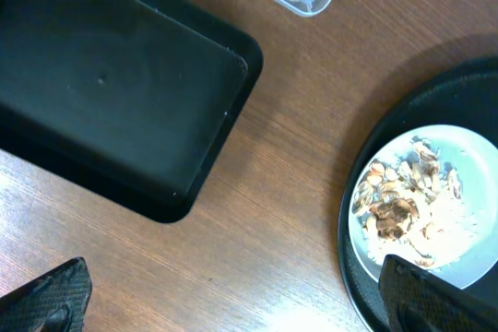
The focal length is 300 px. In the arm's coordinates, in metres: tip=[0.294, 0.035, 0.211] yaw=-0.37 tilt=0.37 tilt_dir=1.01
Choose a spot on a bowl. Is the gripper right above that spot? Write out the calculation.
Bowl: pixel (469, 155)
Spot straight below the gripper: (221, 179)
Error right in the image ~ 0.263 m
Error up in the image ~ 0.030 m
Image right, in the arm's axes = (cos(yaw), sin(yaw)) = (cos(-0.37), sin(-0.37)) = (0.932, -0.362)
Image up, in the arm's axes = (-sin(yaw), cos(yaw)) = (0.362, 0.932)
Move = error right * image right + error up * image up = 0.263 * (0.932, -0.362) + 0.030 * (0.362, 0.932) = (0.256, -0.067) m
Target = tip + move = (0.294, 0.035) + (0.256, -0.067) = (0.550, -0.032) m
Distance to move = sqrt(0.256**2 + (-0.067)**2) = 0.265 m
Lined up (within 0.02 m)? 0.265 >= 0.02, so no
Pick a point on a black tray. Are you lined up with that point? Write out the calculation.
Black tray: pixel (100, 86)
Spot straight below the gripper: (221, 179)
Error right in the image ~ -0.120 m
Error up in the image ~ 0.093 m
Image right, in the arm's axes = (cos(yaw), sin(yaw)) = (cos(-0.37), sin(-0.37)) = (0.932, -0.362)
Image up, in the arm's axes = (-sin(yaw), cos(yaw)) = (0.362, 0.932)
Move = error right * image right + error up * image up = -0.120 * (0.932, -0.362) + 0.093 * (0.362, 0.932) = (-0.078, 0.130) m
Target = tip + move = (0.294, 0.035) + (-0.078, 0.130) = (0.216, 0.165) m
Distance to move = sqrt((-0.078)**2 + 0.130**2) = 0.152 m
Lined up (within 0.02 m)? 0.152 >= 0.02, so no
